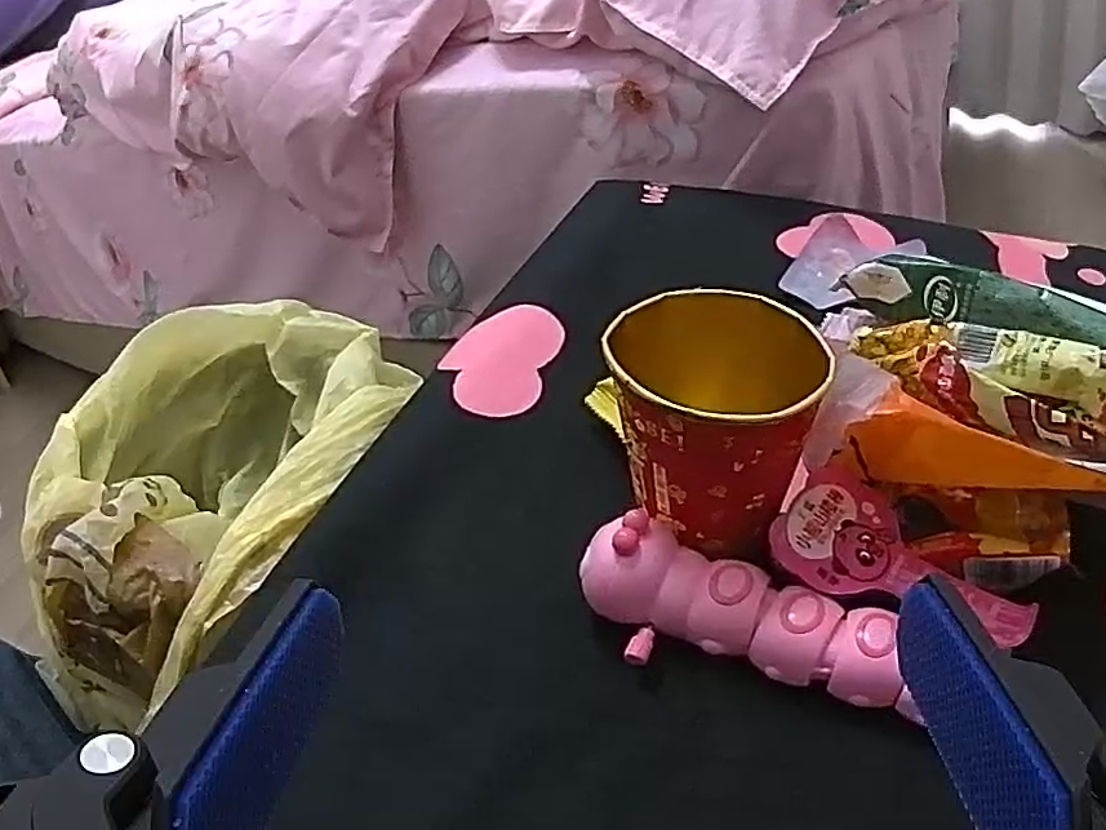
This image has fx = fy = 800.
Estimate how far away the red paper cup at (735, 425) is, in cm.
25.7
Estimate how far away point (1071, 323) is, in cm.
27.2
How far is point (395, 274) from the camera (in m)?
0.776
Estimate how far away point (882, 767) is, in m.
0.218
